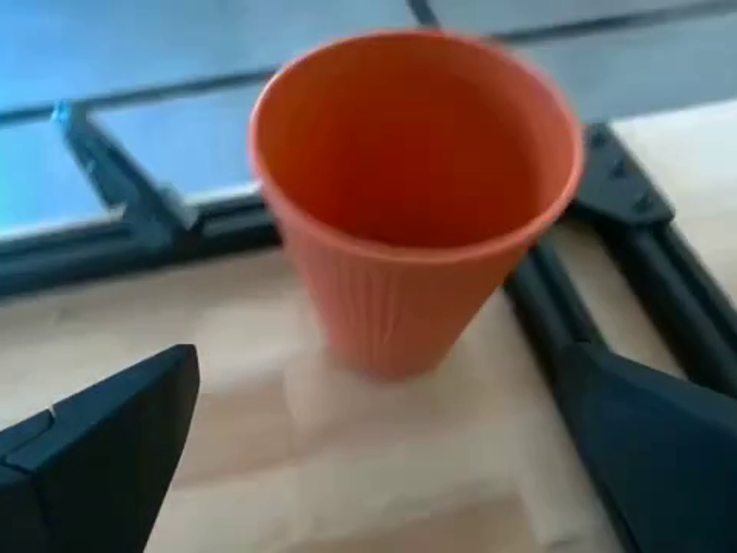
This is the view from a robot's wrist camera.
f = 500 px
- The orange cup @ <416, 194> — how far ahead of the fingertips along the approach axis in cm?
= 8.2
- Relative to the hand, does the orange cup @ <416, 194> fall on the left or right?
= right
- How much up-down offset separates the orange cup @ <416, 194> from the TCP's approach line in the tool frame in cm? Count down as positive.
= -2.1
